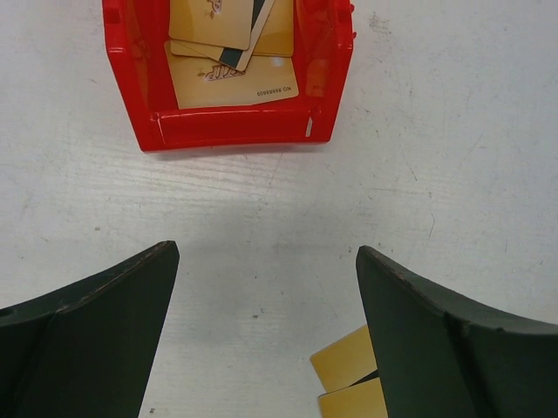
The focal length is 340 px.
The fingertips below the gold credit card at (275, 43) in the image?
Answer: Yes.
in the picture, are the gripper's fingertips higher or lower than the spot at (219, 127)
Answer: Lower.
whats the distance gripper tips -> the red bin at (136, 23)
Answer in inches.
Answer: Approx. 5.4 inches.
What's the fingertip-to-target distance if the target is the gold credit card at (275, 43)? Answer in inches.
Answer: Approx. 6.5 inches.
